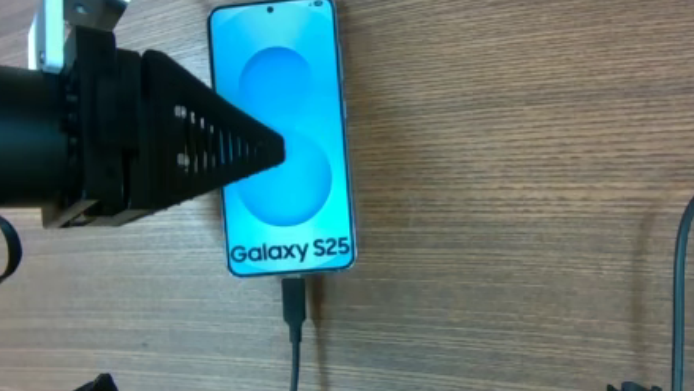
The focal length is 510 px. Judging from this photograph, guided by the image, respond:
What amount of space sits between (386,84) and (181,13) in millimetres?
144

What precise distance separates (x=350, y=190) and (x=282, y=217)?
3.8 centimetres

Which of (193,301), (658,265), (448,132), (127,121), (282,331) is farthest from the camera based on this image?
(193,301)

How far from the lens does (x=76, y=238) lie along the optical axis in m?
0.353

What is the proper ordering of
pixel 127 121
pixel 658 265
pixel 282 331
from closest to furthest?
1. pixel 127 121
2. pixel 658 265
3. pixel 282 331

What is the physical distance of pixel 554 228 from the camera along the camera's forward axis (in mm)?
238

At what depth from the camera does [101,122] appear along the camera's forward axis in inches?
7.49

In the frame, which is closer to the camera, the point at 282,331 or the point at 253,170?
the point at 253,170

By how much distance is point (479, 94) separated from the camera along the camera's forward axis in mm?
253

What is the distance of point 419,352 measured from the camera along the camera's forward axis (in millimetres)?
260

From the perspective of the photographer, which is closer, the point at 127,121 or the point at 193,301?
the point at 127,121

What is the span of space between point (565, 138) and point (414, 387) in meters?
0.145

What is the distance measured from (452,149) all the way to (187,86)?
12.8cm

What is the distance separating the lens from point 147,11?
0.335 m

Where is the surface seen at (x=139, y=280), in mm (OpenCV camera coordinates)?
(-133, 55, 331)

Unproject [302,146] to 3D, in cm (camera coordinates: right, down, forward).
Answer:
(-2.2, -2.5, 26.6)

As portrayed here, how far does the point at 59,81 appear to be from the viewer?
0.198 m

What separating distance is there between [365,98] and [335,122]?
2.4cm

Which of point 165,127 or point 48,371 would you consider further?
point 48,371

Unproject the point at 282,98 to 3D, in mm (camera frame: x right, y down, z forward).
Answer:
(-33, -50, 270)

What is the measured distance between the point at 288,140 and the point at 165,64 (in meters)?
0.073

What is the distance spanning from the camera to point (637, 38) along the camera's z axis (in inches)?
8.94

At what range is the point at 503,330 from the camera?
0.245 m
